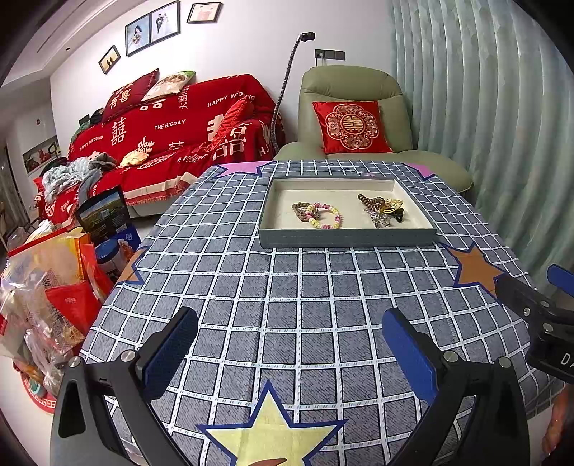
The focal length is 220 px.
| greater camera distance (the spot at pixel <450, 315>, the spot at pixel <261, 189>) | The spot at pixel <261, 189>. |
| the spot at pixel <146, 218> camera distance | 141.4 cm. |
| sensor-to-spot at pixel <363, 365> distance | 19.1 cm. |
| estimated 3D distance, the spot at pixel <149, 112> to the spot at pixel <261, 189> | 175.4 cm. |
